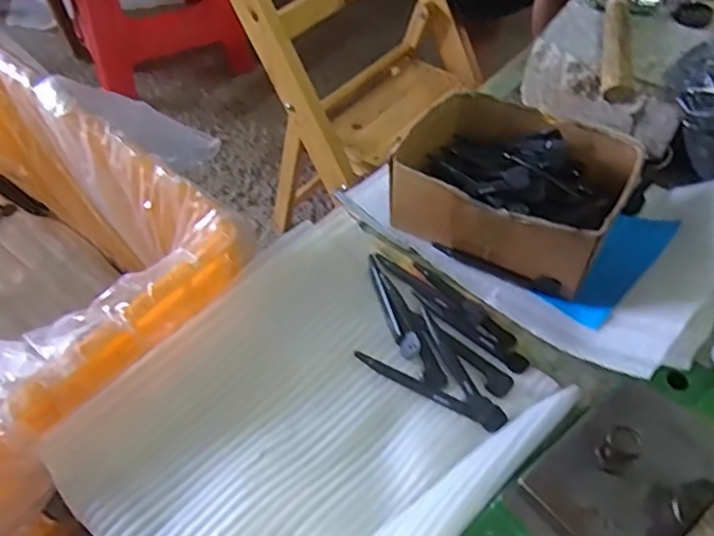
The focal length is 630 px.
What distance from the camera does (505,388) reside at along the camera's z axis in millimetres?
420

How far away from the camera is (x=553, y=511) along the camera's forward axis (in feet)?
1.081

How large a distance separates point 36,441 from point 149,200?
203mm

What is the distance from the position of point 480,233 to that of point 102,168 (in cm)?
31.7

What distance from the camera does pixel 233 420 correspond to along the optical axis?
0.403 meters

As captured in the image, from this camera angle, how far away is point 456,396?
1.366ft

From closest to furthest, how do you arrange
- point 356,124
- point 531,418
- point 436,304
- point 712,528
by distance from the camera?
point 712,528 → point 531,418 → point 436,304 → point 356,124

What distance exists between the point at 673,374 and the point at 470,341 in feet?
0.426

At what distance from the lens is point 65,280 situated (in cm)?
65.8

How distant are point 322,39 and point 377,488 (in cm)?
131.3

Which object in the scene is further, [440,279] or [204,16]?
[204,16]

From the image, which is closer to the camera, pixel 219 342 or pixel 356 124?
pixel 219 342

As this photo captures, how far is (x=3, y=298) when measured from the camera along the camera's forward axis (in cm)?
62.3

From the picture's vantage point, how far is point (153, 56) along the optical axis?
54.21 inches

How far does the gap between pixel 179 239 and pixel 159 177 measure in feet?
0.171

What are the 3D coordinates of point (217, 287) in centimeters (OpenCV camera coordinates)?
(-10.1, 1.4, 45.8)

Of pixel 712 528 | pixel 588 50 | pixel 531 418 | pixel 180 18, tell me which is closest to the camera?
pixel 712 528

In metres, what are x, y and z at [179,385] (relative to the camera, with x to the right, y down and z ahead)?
(-0.114, 0.075, 0.408)

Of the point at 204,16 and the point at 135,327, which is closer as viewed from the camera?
the point at 135,327

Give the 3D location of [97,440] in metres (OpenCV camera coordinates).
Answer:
(-0.157, 0.104, 0.383)

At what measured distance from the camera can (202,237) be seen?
47.7 centimetres

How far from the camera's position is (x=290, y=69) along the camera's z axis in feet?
2.848

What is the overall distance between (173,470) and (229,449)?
0.035m
